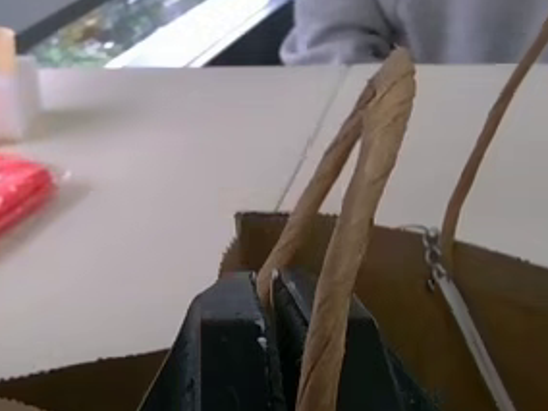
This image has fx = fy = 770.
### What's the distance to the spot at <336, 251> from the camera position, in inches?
2.7 in

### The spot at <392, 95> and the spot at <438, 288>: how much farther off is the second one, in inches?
5.9 in

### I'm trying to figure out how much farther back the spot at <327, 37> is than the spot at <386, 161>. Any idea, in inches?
31.0 in

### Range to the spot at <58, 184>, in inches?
22.9 in

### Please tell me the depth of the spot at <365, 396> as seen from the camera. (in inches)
2.6 in

